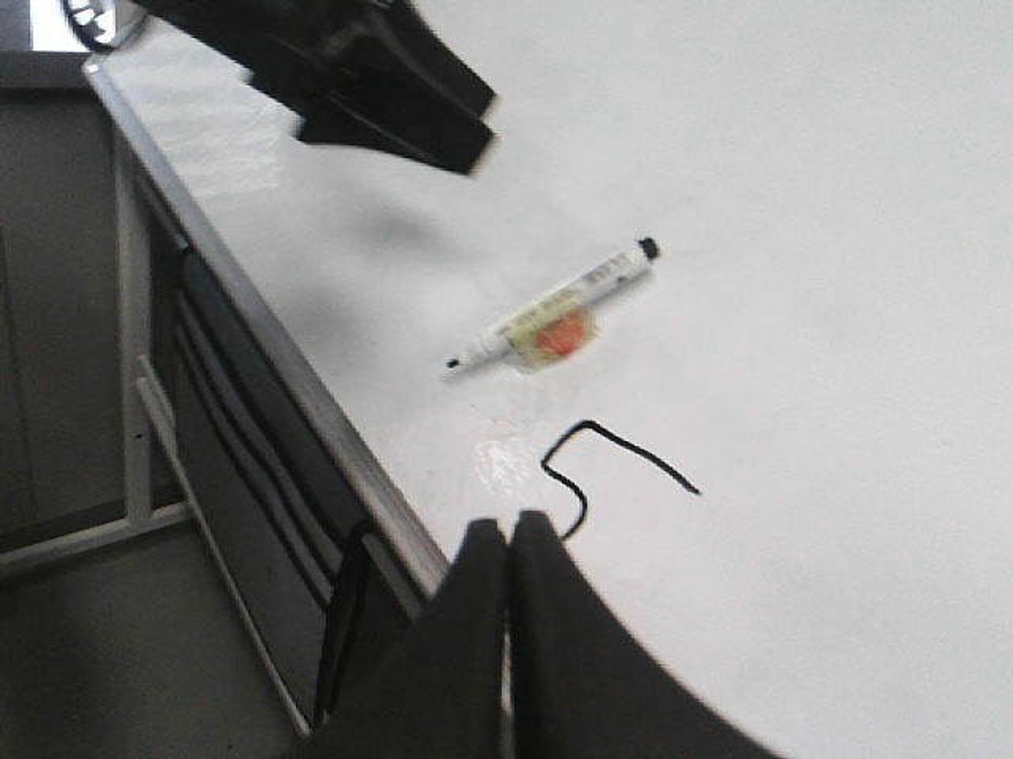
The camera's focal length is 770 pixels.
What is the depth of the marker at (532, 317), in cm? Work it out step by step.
Actual span ≈ 13.8 cm
Edges: (449, 366), (657, 246)
Span in the image = sqrt((657 - 449)^2 + (366 - 246)^2) = 240 px
Distance from the camera = focal length * actual span / span in the image = 770 * 13.8 / 240 = 44.3 cm
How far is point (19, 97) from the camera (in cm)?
77.8
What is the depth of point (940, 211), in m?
0.362
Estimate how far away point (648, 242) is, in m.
0.418
